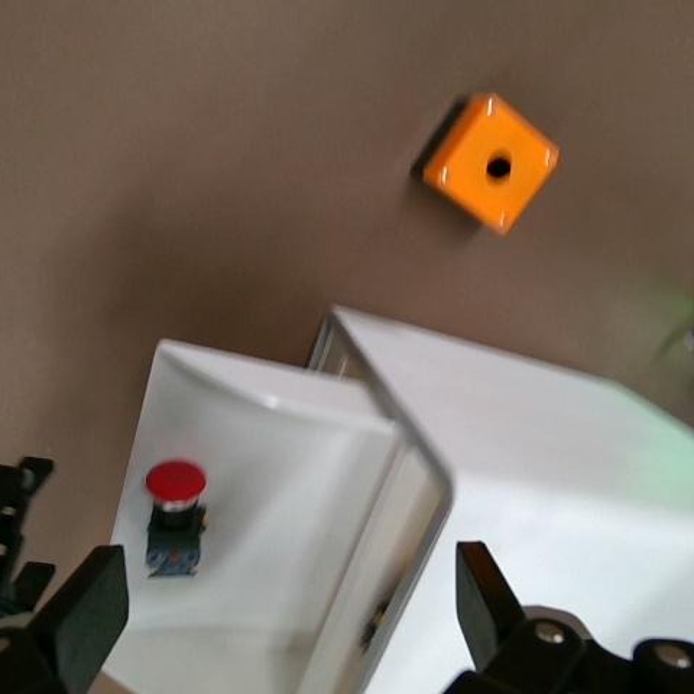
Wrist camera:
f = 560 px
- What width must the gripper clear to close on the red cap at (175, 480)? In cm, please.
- 4 centimetres
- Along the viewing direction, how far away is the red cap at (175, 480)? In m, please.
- 0.37 metres
